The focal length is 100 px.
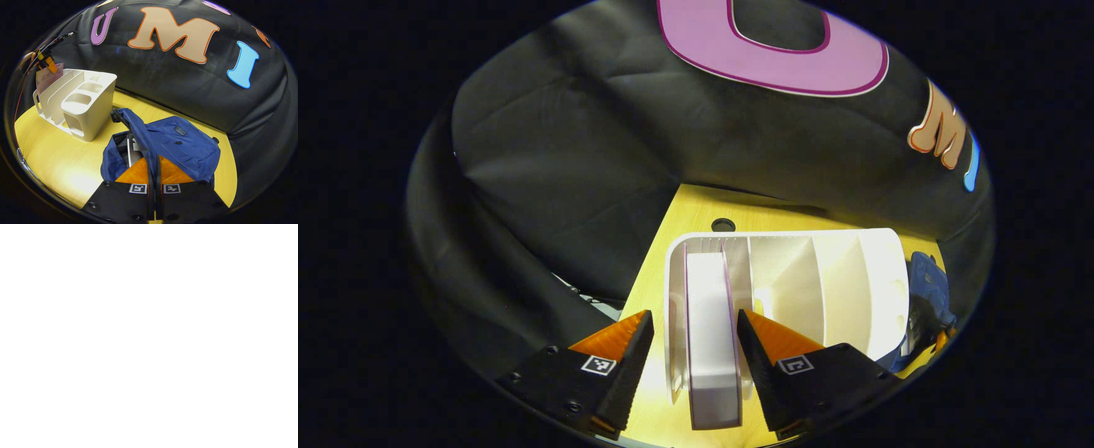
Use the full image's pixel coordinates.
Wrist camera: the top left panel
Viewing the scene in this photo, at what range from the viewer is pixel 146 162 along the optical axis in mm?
114

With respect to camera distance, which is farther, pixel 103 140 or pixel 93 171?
pixel 103 140

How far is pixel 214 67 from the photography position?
33.3cm

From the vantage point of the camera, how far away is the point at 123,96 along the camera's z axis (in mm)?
566

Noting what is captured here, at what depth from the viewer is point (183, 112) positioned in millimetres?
559

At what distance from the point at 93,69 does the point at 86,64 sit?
7.3 cm

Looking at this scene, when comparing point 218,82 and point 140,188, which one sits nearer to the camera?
point 140,188

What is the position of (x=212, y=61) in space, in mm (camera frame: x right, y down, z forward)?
(273, -257, 319)

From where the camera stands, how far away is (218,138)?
0.496 m

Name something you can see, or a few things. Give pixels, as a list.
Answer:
- yellow table (58, 158)
- blue schoolbag (179, 146)
- pink book (49, 75)

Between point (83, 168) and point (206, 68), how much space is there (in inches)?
24.80

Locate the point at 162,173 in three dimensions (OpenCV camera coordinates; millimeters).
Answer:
(13, 76, 87)

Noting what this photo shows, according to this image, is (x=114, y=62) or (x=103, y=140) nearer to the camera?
(x=103, y=140)

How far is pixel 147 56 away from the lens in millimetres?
392

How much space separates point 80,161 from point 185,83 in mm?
552

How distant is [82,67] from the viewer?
0.510m

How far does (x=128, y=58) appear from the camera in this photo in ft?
1.385

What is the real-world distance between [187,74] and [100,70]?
488 mm
